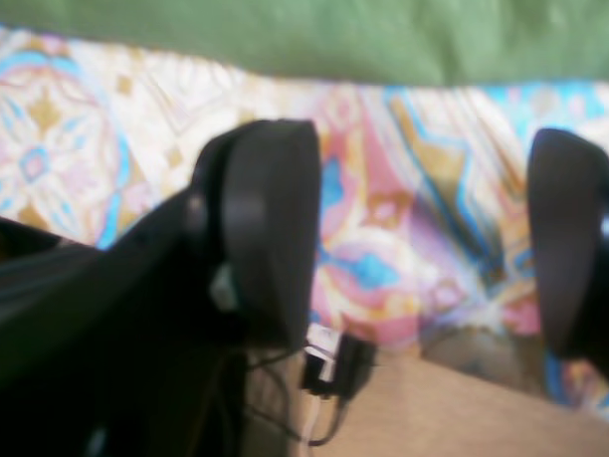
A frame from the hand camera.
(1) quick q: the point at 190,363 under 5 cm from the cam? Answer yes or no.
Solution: No.
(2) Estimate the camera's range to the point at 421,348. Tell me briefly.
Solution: 18.0 cm or so.
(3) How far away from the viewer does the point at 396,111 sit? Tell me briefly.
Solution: Somewhere near 17.0 cm.
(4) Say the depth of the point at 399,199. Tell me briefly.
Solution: Roughly 17.4 cm.
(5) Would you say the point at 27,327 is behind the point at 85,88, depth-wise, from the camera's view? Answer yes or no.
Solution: No.
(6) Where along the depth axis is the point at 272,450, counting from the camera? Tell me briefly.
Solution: 107.5 cm or so.
